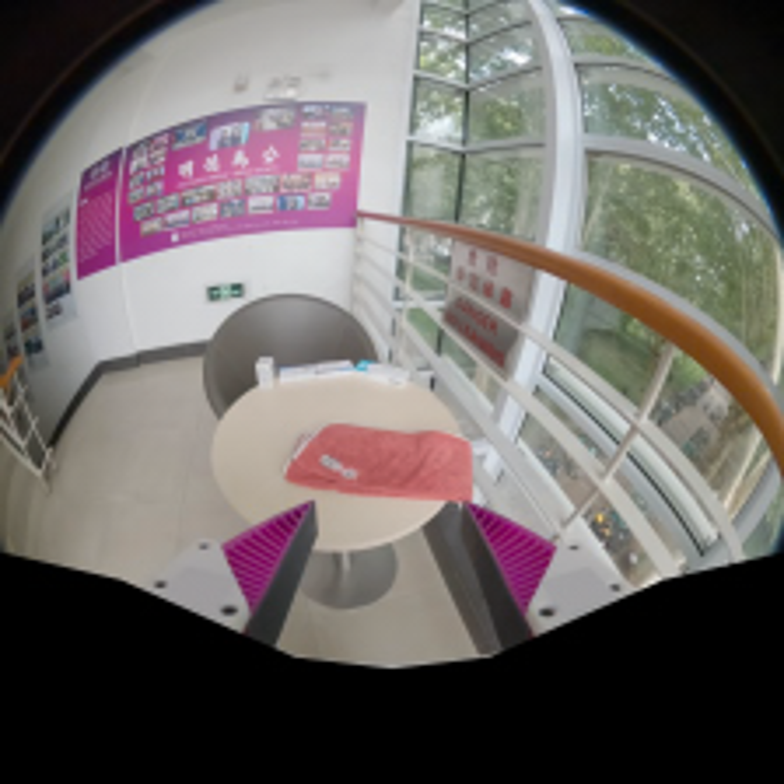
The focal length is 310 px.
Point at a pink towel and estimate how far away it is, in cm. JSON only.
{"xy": [386, 460], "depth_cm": 61.7}
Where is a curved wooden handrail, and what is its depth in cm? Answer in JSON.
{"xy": [603, 281], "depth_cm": 40.9}
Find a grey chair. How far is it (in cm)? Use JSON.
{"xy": [281, 344], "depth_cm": 140.6}
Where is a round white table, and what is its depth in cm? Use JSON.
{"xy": [281, 467], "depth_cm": 59.6}
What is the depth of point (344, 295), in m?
2.598
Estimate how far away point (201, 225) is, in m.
1.821
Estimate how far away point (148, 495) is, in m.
1.201
